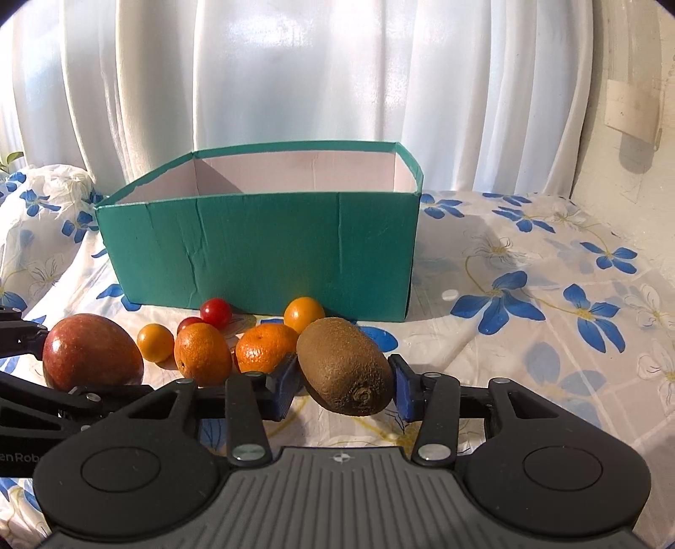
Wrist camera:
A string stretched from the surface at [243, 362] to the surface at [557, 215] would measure 54.2 cm.
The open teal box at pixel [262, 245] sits 21.7 cm from the camera.
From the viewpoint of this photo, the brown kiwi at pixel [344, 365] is 11.2 cm away.
